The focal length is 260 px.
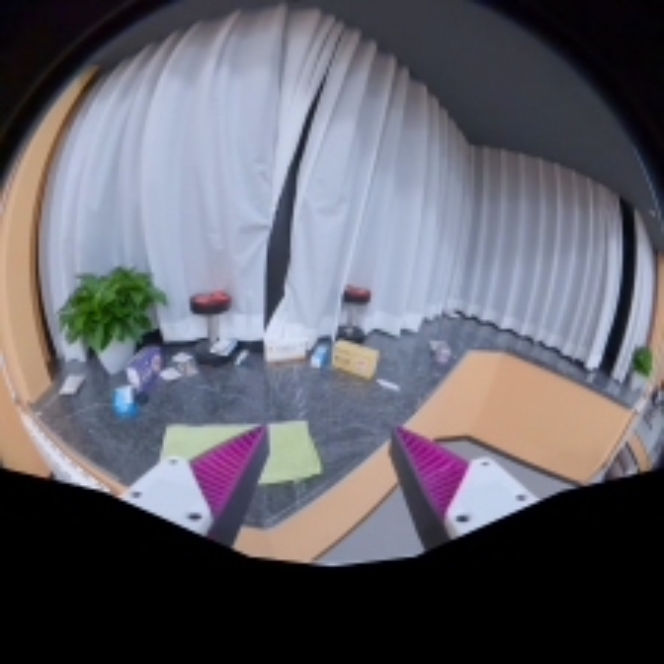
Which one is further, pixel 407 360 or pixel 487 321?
pixel 487 321

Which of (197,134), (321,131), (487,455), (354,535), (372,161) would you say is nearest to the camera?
(197,134)

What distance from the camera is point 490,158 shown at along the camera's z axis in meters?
1.476

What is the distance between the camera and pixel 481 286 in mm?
1904

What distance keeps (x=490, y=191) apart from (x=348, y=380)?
196.3cm

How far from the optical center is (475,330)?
5.662ft

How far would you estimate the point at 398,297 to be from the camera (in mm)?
1335

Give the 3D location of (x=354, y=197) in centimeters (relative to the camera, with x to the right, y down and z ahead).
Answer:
(9.0, -54.7, 96.1)

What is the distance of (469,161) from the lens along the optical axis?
1532 mm

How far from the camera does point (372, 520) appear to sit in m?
1.148

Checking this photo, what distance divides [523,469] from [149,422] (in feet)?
8.209

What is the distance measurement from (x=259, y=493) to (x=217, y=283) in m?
0.760

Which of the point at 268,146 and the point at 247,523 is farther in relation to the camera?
the point at 268,146

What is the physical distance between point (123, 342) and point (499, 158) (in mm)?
2680

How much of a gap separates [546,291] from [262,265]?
2031 mm

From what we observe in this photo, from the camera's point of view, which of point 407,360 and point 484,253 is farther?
point 484,253

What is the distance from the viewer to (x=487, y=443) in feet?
5.629

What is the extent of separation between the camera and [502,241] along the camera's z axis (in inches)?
66.18

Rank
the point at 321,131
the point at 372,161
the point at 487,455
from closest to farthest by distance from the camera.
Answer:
1. the point at 321,131
2. the point at 372,161
3. the point at 487,455

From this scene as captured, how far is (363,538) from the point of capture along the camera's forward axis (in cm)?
103.7

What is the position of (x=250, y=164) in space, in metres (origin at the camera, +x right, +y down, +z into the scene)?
(-0.273, -0.555, 0.704)

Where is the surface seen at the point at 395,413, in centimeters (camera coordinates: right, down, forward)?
(20.9, 27.1, 80.8)

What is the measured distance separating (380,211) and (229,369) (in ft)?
3.088
